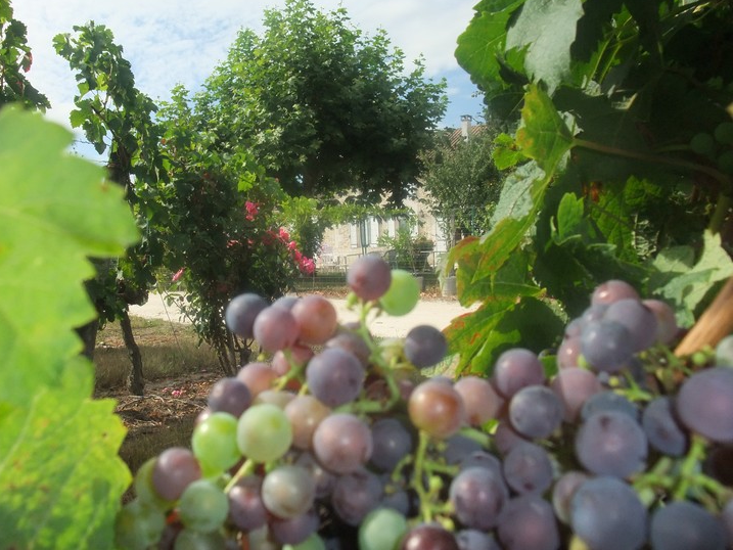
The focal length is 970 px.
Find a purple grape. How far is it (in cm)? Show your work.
Pixel: (611, 445)
Opposite edges: (577, 433), (647, 456)
Apparent size = sqrt((647 - 577)^2 + (456 - 433)^2) = 74 px
Real size ≈ 1.4 cm
Depth = focal length * real size / apparent size = 970 * 1.4 / 74 = 18.4 cm
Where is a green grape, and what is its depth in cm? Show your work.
Pixel: (216, 444)
Opposite edges: (213, 476), (219, 412)
Apparent size = sqrt((219 - 213)^2 + (476 - 412)^2) = 64 px
Real size ≈ 1.3 cm
Depth = focal length * real size / apparent size = 970 * 1.3 / 64 = 19.7 cm
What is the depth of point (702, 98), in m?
0.213
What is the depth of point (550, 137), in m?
0.209
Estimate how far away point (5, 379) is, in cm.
18.5
